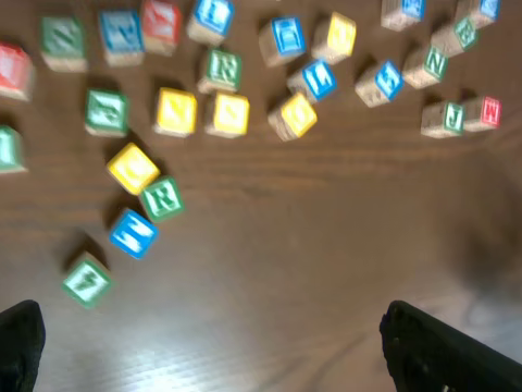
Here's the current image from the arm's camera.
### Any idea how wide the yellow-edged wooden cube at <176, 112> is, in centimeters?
3.3 centimeters

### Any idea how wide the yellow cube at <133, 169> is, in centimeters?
3.4 centimeters

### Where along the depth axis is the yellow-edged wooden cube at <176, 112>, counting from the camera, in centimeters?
30.0 centimeters

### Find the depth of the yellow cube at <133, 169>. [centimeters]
29.0 centimeters

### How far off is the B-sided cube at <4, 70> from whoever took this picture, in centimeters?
26.0 centimeters

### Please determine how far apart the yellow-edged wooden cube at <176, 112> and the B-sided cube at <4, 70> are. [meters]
0.132 meters

